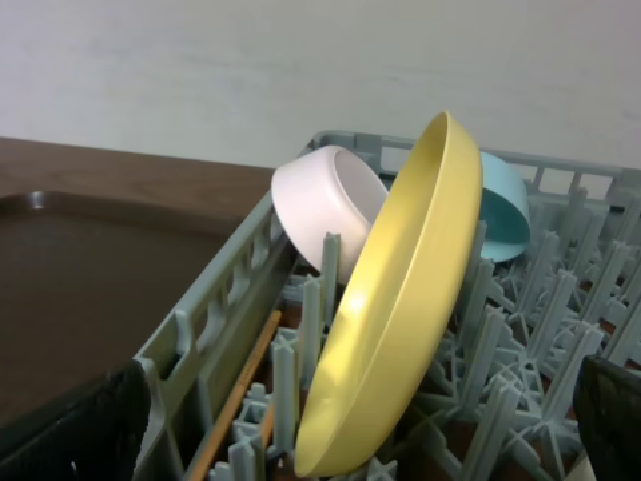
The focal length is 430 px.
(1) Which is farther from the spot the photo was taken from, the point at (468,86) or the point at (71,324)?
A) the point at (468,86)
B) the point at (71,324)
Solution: A) the point at (468,86)
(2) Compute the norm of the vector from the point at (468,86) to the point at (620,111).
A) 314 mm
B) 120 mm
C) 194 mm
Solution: C) 194 mm
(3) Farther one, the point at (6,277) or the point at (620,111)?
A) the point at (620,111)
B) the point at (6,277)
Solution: A) the point at (620,111)
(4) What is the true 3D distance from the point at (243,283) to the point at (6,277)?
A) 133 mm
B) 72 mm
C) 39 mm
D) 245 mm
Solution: D) 245 mm
